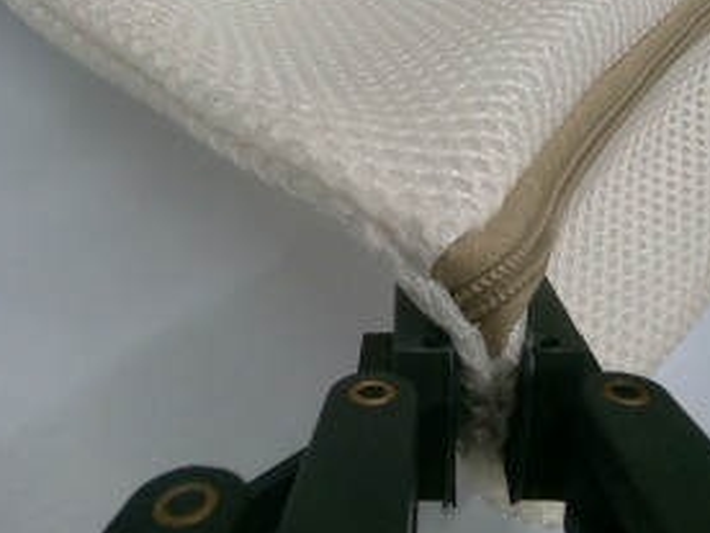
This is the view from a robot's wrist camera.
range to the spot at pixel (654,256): 12 cm
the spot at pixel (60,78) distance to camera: 14 cm
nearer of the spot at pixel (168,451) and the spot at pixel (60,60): the spot at pixel (168,451)
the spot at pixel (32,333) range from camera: 11 cm
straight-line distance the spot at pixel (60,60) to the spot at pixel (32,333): 7 cm
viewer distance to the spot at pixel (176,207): 13 cm
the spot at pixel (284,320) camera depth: 13 cm
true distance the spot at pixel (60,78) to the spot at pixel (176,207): 5 cm
